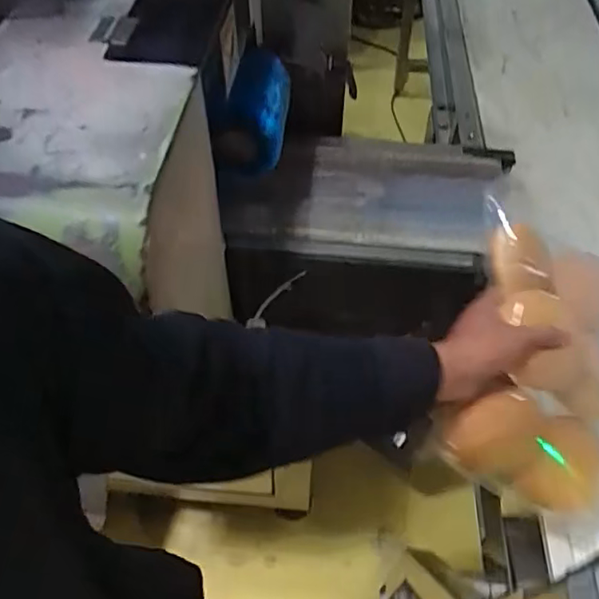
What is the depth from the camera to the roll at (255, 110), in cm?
80.2
